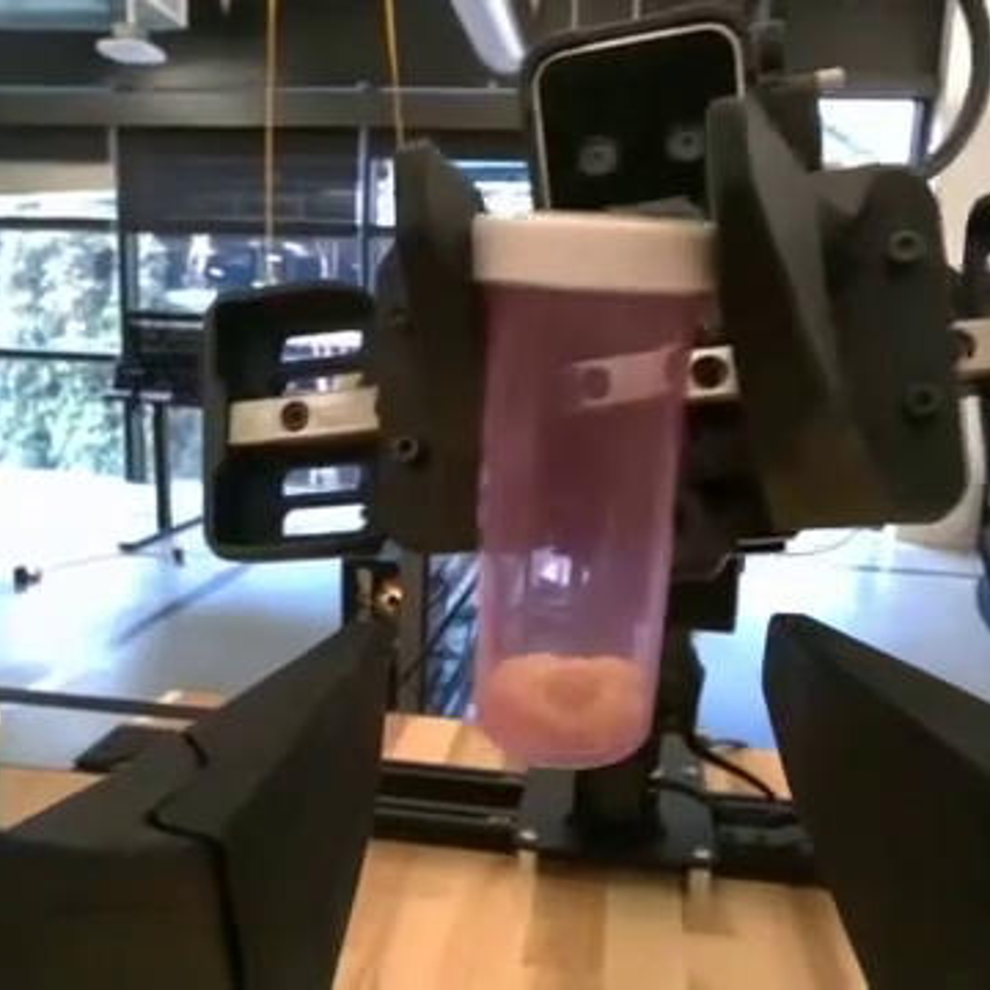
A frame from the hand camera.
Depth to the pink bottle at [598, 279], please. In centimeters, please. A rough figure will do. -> 9
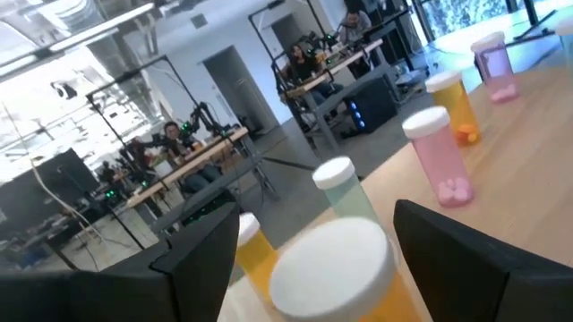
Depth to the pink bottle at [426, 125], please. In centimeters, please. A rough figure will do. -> 18
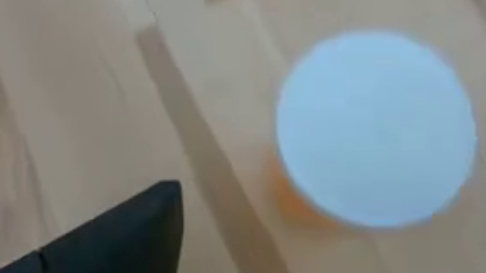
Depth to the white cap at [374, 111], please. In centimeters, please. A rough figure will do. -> 12
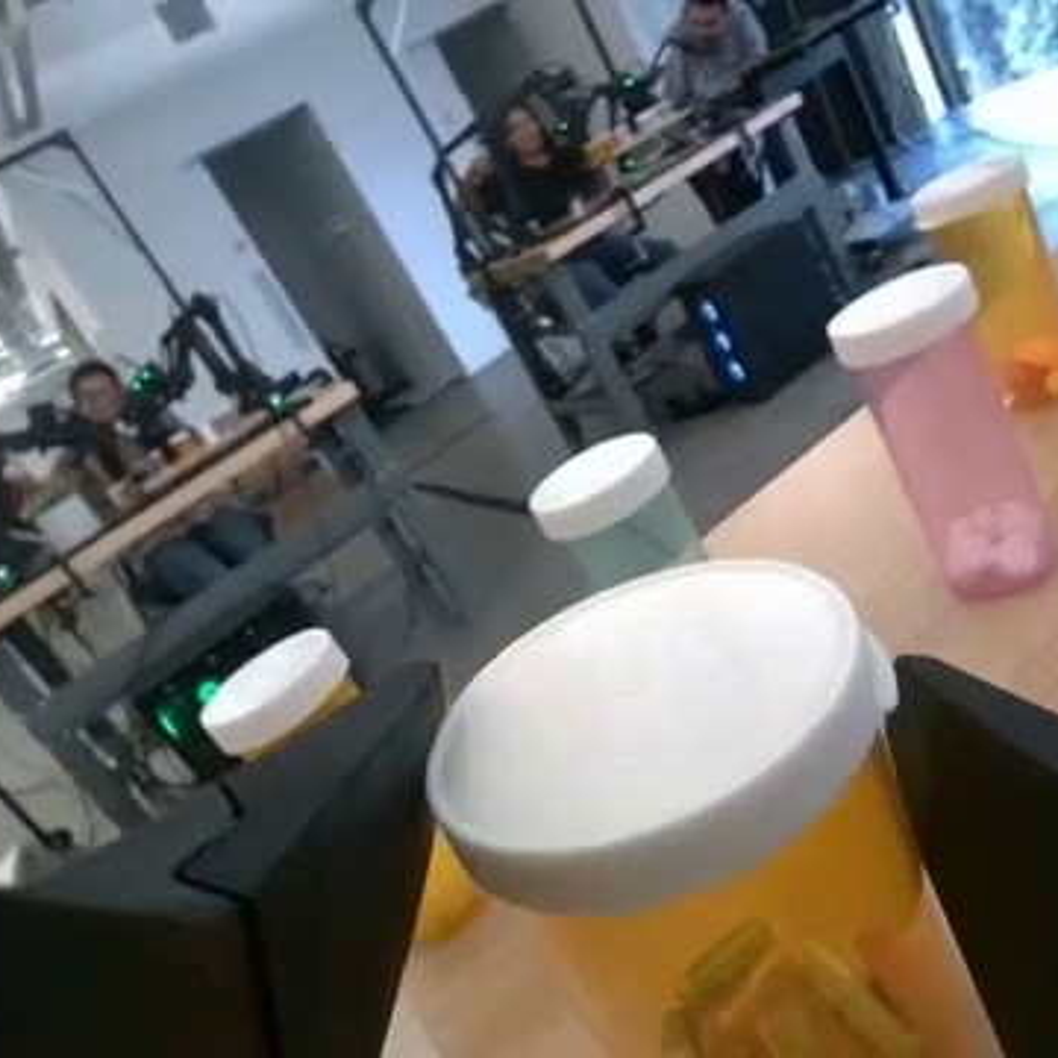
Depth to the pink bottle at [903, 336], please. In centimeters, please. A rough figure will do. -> 17
